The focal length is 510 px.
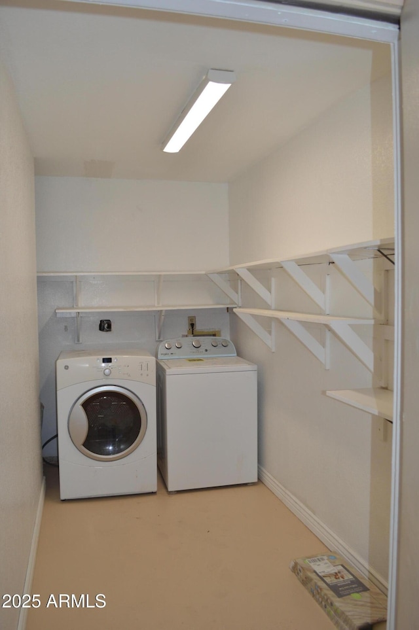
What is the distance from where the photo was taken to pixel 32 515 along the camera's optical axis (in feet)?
8.79

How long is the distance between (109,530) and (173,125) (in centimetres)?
236

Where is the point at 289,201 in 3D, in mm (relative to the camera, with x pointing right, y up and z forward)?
(496, 706, 3148)

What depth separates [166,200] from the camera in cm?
424

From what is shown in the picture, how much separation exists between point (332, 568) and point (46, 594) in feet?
4.40

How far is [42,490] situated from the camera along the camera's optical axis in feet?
11.2

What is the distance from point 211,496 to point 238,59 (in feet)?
8.73

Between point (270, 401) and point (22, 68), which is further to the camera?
point (270, 401)

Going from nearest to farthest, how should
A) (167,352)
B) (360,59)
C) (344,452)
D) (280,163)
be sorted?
1. (360,59)
2. (344,452)
3. (280,163)
4. (167,352)

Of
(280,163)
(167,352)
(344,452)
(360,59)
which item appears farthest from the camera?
(167,352)

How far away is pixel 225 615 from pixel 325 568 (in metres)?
0.53

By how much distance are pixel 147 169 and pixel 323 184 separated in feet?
5.27

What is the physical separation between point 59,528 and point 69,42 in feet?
8.41

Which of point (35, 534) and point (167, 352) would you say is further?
point (167, 352)

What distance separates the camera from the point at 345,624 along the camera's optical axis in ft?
6.70

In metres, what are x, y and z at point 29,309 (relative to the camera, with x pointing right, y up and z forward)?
(-1.01, 0.03, 2.84)

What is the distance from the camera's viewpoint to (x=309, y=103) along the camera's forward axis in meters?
2.52

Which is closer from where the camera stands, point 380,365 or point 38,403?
point 380,365

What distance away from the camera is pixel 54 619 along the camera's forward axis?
2.18 metres

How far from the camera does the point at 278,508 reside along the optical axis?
321cm

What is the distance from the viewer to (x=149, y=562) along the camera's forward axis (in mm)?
2615

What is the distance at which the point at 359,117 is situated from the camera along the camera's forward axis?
7.80 ft

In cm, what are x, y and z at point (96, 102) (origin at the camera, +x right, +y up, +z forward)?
(-55, 104, 247)
